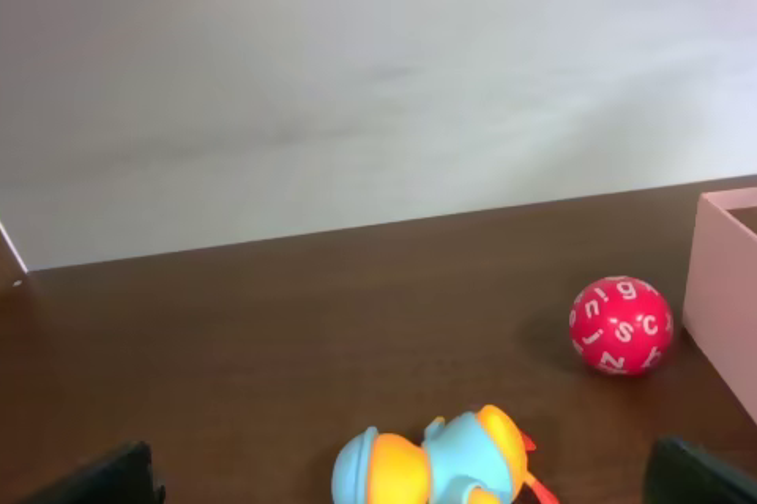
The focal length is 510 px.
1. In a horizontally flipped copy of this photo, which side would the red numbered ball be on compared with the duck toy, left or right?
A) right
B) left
B
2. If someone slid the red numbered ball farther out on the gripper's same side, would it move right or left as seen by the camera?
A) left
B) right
B
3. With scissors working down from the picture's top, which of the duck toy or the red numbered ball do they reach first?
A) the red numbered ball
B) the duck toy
A
